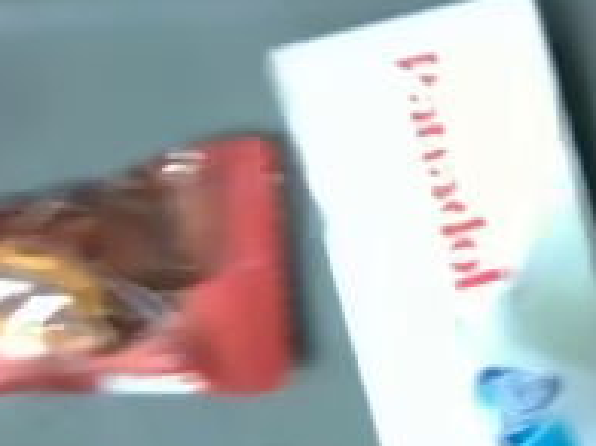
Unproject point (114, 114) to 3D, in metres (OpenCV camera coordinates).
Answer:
(-0.037, -0.022, 0.222)

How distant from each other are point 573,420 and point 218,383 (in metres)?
0.071

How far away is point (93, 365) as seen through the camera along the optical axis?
20.4 cm

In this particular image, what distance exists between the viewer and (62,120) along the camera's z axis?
0.223 metres

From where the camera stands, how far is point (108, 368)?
20.4 cm

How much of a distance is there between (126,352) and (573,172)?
9.4cm

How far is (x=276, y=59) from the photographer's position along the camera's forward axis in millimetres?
219

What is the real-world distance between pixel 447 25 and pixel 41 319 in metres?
0.096

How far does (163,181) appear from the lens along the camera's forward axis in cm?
21.2

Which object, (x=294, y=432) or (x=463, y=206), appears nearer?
(x=463, y=206)

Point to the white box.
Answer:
[478, 316]

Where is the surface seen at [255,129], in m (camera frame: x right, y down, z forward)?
(-0.008, -0.019, 0.219)

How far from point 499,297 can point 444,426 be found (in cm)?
2.8

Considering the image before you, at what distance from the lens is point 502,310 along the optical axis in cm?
19.2

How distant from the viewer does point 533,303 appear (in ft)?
0.628

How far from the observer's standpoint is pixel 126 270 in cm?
20.4
